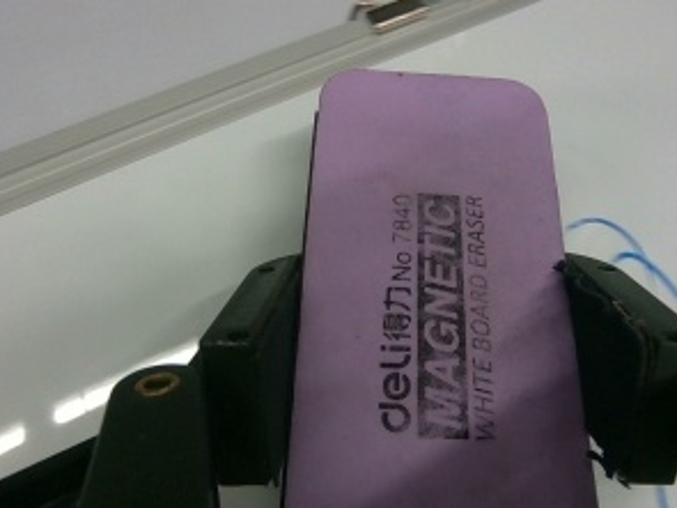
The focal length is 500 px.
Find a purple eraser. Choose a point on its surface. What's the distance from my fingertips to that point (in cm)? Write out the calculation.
Where the fingertips would meet: pixel (425, 309), depth ~ 11.4 cm
Purple eraser: pixel (439, 463), depth ~ 7.5 cm
Forward = object depth - fingertip depth = 7.5 - 11.4 = -3.9 cm
Right of the fingertips ~ -0.1 cm
Down from the fingertips ~ 2.1 cm
Total distance = sqrt(forward**2 + right**2 + down**2) = sqrt((-3.9)**2 + (-0.1)**2 + 2.1**2) = 4.4 cm
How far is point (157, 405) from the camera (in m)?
0.058
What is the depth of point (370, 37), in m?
0.151
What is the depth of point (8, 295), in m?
0.117
